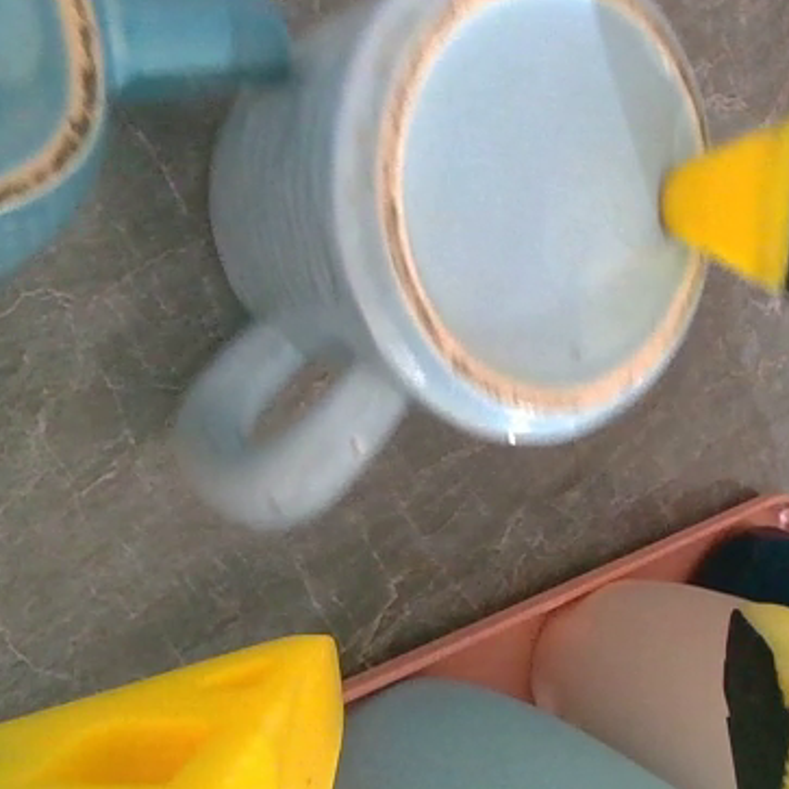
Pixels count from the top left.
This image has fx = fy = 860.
Facing the lens head-on, would the pink tray @ (553,603) be off to your left or right?
=> left
Hit the pink tray @ (553,603) from its right side, as seen in the image: would it move toward the picture's middle?
=> yes
